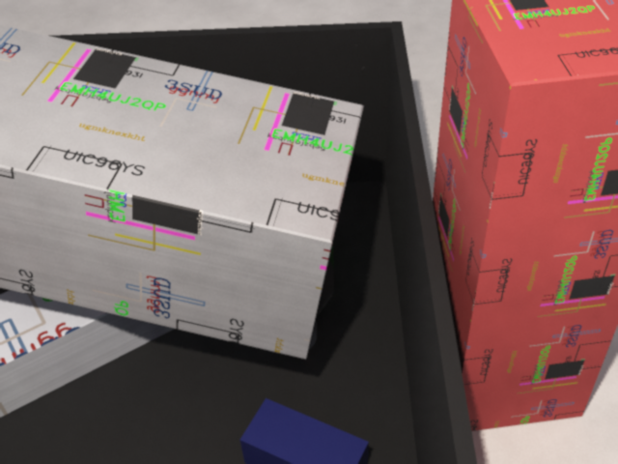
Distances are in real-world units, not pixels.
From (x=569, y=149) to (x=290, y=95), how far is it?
15.5cm

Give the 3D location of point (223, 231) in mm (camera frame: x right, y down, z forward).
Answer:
(-35, 0, 320)

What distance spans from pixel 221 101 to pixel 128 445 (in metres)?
0.179

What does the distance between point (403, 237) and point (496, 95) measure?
0.165m

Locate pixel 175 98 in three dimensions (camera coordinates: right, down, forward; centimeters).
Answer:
(-6.3, -6.3, 36.8)

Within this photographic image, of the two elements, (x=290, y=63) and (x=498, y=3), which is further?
(x=290, y=63)

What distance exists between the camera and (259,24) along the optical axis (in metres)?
0.684

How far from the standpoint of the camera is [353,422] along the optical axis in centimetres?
40.1

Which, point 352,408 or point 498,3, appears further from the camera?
point 352,408

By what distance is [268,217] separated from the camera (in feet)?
1.043

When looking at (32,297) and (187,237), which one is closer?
(187,237)

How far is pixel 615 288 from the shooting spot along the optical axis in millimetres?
328

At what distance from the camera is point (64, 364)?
41.5 cm

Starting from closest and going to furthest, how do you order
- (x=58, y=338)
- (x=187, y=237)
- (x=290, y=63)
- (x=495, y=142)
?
(x=495, y=142)
(x=187, y=237)
(x=58, y=338)
(x=290, y=63)

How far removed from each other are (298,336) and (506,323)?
0.092 meters

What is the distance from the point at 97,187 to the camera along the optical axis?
31.7 centimetres

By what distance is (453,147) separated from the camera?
0.326m

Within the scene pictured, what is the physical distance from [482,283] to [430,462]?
81 mm

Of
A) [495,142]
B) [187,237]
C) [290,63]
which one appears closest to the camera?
[495,142]

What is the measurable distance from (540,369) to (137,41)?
0.932 feet

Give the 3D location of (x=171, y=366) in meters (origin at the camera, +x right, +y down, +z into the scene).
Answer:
(-0.076, 0.074, 0.430)

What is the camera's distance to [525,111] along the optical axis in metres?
0.254

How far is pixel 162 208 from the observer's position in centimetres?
31.8
